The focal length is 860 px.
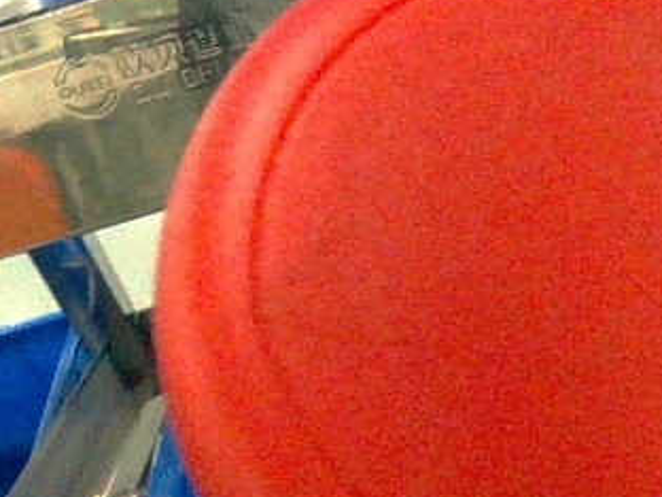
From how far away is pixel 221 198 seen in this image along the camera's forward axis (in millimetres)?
68

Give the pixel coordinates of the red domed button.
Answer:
(605, 315)

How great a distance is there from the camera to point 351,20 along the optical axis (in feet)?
0.217

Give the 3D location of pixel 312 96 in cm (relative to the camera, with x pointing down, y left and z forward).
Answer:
(-1.1, 0.1, 6.6)

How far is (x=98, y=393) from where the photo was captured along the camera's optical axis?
38.71 inches

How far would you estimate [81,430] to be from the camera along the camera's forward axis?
0.916 m

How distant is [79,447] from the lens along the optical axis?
896 millimetres

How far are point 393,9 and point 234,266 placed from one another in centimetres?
2.3

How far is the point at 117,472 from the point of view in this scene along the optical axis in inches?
35.74

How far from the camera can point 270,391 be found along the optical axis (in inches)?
2.55

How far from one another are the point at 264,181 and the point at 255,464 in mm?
22

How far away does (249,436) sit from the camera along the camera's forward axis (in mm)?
64

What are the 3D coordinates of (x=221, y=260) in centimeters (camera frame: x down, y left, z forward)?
(0.1, 0.8, 6.7)
